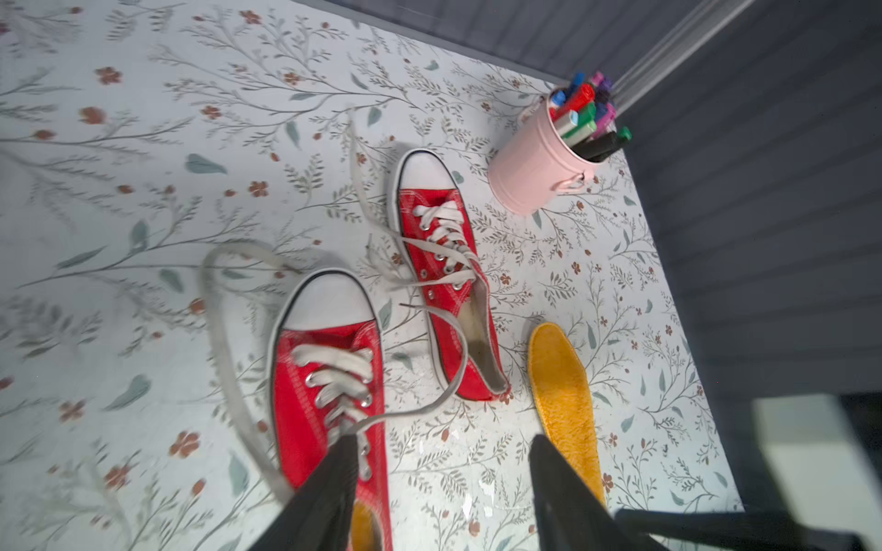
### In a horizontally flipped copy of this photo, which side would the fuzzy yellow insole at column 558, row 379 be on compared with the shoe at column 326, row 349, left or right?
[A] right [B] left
[B] left

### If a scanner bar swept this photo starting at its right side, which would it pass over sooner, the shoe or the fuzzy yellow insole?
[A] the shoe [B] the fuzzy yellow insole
[B] the fuzzy yellow insole

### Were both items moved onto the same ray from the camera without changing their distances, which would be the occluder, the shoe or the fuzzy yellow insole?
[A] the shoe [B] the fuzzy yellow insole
[A] the shoe

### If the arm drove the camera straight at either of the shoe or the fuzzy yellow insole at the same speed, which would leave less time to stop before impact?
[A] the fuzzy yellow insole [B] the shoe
[B] the shoe

